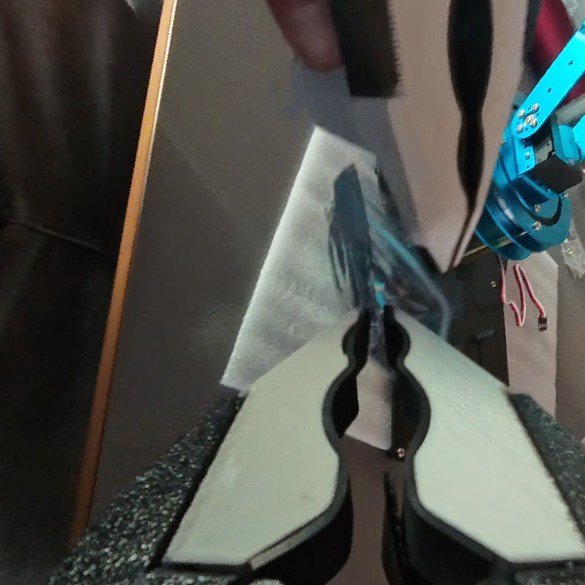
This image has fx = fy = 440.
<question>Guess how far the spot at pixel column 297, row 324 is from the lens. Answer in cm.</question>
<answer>24.6 centimetres.</answer>
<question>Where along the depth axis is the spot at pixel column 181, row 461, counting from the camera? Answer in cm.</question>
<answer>8.1 centimetres.</answer>
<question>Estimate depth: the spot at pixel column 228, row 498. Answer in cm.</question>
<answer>7.2 centimetres.</answer>
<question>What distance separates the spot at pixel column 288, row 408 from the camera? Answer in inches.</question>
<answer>3.6 inches.</answer>
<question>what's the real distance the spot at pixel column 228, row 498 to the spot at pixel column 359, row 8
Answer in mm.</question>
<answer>97 millimetres.</answer>
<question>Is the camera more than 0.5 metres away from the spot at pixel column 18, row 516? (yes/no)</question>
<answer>No.</answer>
